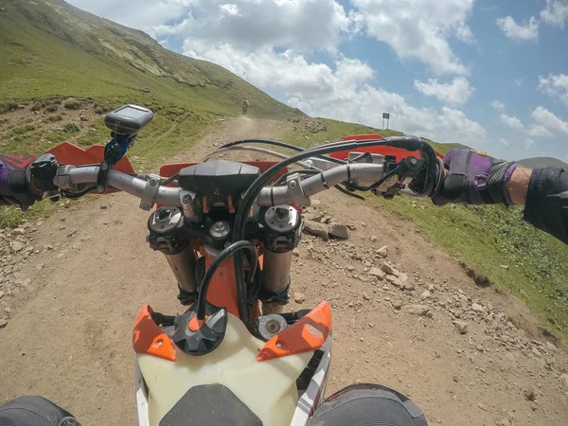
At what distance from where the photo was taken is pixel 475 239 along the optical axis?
11172mm

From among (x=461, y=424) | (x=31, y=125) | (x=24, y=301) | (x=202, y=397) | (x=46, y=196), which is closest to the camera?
(x=202, y=397)

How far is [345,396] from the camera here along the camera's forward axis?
1614 mm

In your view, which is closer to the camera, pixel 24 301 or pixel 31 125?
pixel 24 301

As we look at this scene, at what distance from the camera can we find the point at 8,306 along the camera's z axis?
5.27 meters

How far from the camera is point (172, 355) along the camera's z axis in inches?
62.7

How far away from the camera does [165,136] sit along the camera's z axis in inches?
611

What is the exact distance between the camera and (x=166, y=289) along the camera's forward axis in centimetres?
561

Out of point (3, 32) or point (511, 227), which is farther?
point (3, 32)

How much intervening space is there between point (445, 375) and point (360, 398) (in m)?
4.01

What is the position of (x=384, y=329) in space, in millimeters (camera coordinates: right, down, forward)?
(1446, 1677, 5379)

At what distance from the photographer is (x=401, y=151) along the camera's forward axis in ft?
7.18

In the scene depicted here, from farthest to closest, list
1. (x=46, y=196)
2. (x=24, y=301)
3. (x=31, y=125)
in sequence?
1. (x=31, y=125)
2. (x=24, y=301)
3. (x=46, y=196)

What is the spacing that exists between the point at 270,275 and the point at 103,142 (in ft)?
41.7

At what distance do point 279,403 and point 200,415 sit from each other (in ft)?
1.02

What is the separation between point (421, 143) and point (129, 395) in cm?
394

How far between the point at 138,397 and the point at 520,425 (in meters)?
5.01

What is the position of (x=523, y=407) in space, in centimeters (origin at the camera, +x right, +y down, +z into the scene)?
(312, 253, 488)

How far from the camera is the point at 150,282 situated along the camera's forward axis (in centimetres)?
572

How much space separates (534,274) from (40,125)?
1713 centimetres

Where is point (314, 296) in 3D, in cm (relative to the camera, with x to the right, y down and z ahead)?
(47, 127, 569)

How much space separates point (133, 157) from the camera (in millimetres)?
11641

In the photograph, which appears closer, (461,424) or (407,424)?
(407,424)
